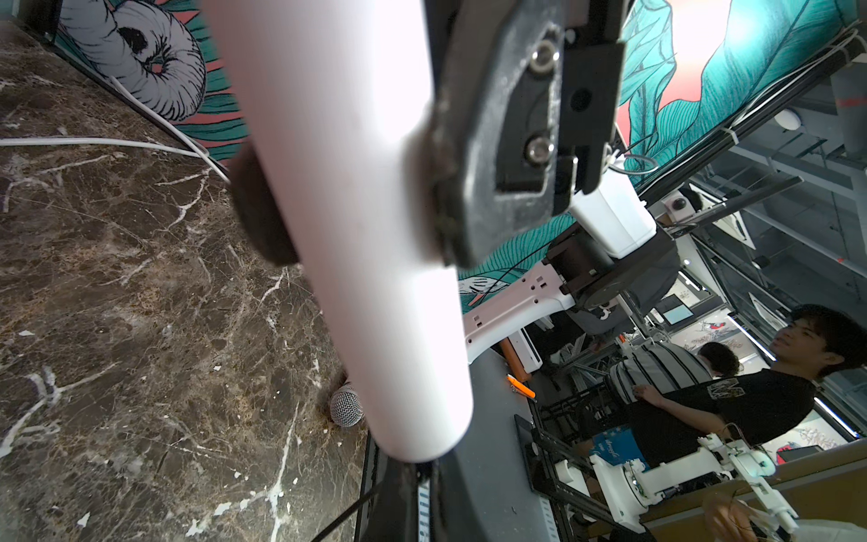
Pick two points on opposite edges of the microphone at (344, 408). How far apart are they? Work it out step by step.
Real span ≈ 5.2 cm
Edges: (338, 389), (350, 426)
Apparent span = √((350 − 338)² + (426 − 389)²) = 39 px
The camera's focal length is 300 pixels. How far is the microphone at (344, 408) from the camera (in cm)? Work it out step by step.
Distance = focal length × real span ÷ apparent span = 300 × 5.2 ÷ 39 = 40.0 cm
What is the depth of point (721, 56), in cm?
53.6
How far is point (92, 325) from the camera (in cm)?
31.3
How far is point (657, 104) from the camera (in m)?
0.584
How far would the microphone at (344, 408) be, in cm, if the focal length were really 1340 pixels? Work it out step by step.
Distance = focal length × real span ÷ apparent span = 1340 × 5.2 ÷ 39 = 178.7 cm
